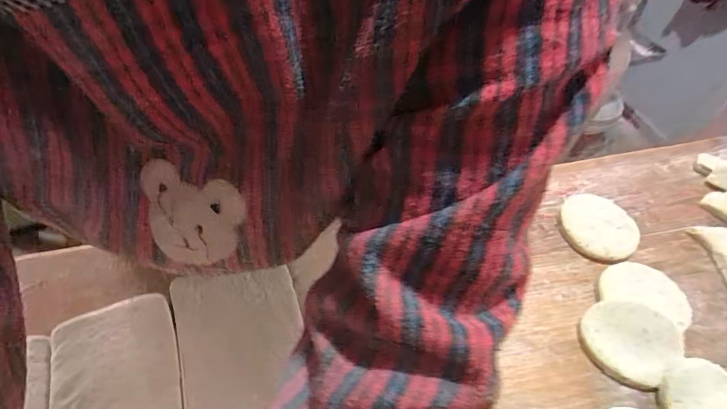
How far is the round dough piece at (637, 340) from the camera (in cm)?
37.5
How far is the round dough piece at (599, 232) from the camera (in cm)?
45.8
